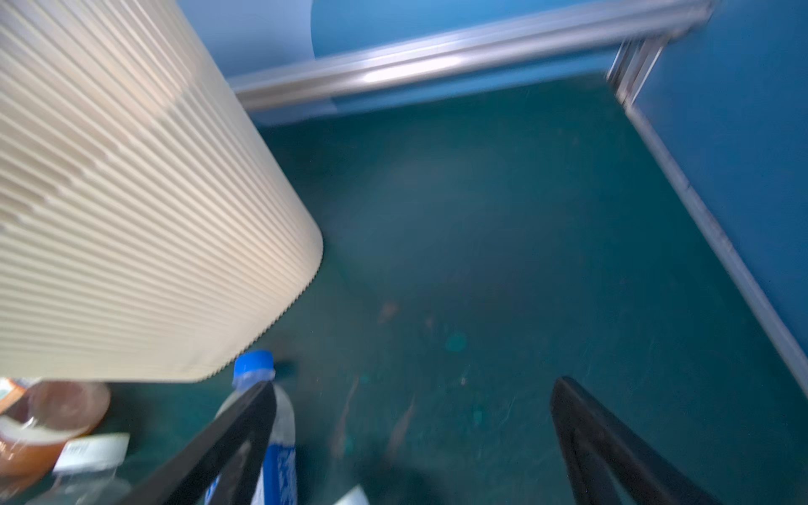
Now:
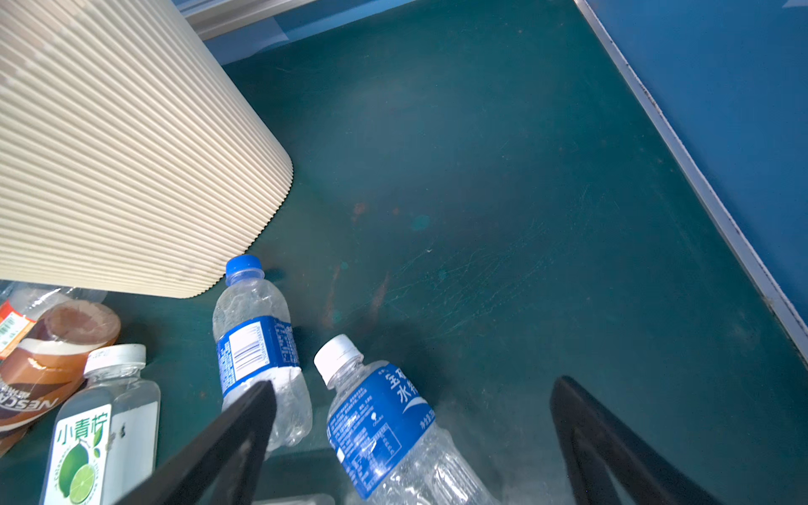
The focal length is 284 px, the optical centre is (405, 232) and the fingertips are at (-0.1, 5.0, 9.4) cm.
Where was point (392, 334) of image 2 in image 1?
[411, 487]
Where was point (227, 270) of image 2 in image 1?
[235, 366]
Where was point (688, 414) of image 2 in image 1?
out of view
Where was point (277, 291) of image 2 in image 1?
[285, 399]
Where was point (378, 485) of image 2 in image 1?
out of view
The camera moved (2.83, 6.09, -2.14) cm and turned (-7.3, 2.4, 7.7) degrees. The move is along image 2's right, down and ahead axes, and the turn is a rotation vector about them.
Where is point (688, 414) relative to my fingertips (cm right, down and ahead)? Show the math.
Same point in image 1: out of view, so can't triangulate
Estimated depth: about 19.3 cm
Right of the camera: about 19.2 cm
Down from the camera: about 11.6 cm
From the fingertips = (right, down, depth) - fingertips = (19.2, 11.6, 19.3) - (-0.1, 5.0, 9.4) = (19.3, 6.6, 9.9) cm
If I closed now, would that point be between the fingertips? no
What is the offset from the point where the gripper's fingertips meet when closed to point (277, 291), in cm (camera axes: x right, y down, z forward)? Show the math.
Same point in image 1: (285, 399)
Lens distortion: small
Corrected for the turn = (285, 399) rotated by (7.3, -2.4, -7.7) degrees = (299, 370)
Shift in y = 370 - 291 = 79 px
Pixels from centre = 370 - 232 = 138 px
Depth = (focal length * move down - pixels from centre * move ahead) / shift = (284 * 6.09 - 138 * (-2.14)) / 79 = (1729.56 - (-295.32)) / 79 = 2024.88 / 79 = 25.6 cm
Right of the camera: about -11.6 cm
Down from the camera: about 5.0 cm
From the fingertips = (right, down, depth) - fingertips = (-11.6, 5.0, 25.6) - (-0.1, 5.0, 9.4) = (-11.5, 0.0, 16.2) cm
If I closed now, would that point be between the fingertips? no
